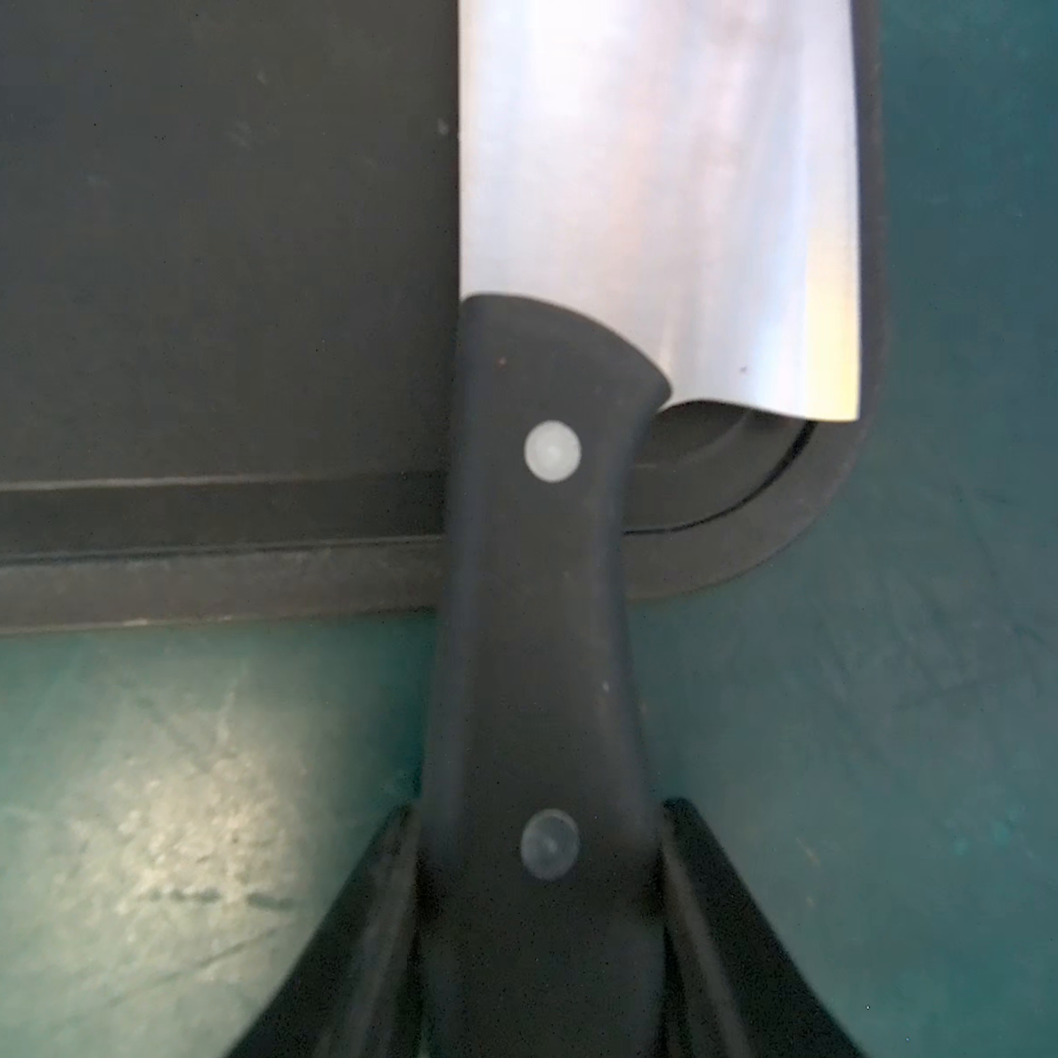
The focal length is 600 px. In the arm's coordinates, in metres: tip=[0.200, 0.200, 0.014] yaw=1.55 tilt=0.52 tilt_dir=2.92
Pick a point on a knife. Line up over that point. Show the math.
Knife: pixel (660, 127)
Spot straight below the gripper: (522, 858)
Error right in the image ≈ 0.025 m
Error up in the image ≈ 0.116 m
Image right, in the arm's axes = (cos(yaw), sin(yaw)) = (cos(1.55), sin(1.55)) = (0.021, 1.000)
Image up, in the arm's axes = (-sin(yaw), cos(yaw)) = (-1.000, 0.021)
Move = error right × image right + error up × image up = 0.025 × (0.021, 1.000) + 0.116 × (-1.000, 0.021) = (-0.115, 0.027) m
Goal = tip + move = (0.200, 0.200) + (-0.115, 0.027) = (0.085, 0.227) m
Distance to move = √((-0.115)² + 0.027²) = 0.118 m
Lined up before the move (within 0.02 m)? 0.118 ≥ 0.02, so no
